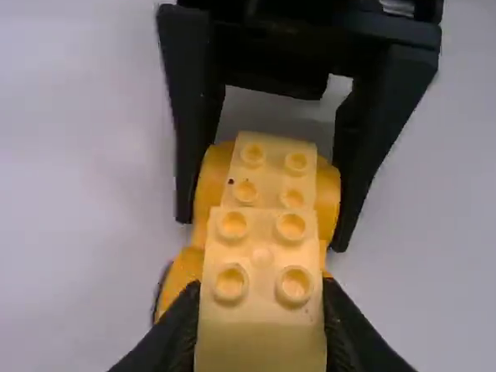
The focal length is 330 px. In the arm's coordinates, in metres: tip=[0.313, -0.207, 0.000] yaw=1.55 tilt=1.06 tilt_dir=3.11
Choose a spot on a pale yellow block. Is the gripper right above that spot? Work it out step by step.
Pale yellow block: pixel (262, 345)
Spot straight below the gripper: (261, 298)
Gap right in the picture ≈ -0.001 m
Gap up in the picture ≈ -0.014 m
Picture right, in the arm's axes = (cos(yaw), sin(yaw)) = (cos(1.55), sin(1.55)) = (0.021, 1.000)
Picture up, in the arm's axes = (-sin(yaw), cos(yaw)) = (-1.000, 0.021)
Move = gap right × picture right + gap up × picture up = -0.001 × (0.021, 1.000) + (-0.014) × (-1.000, 0.021) = (0.014, -0.001) m
New position = tip + move = (0.313, -0.207) + (0.014, -0.001) = (0.327, -0.208) m
Length of the move = √(0.014² + (-0.001)²) = 0.014 m
Lined up (within 0.02 m)? 0.014 < 0.02, so yes
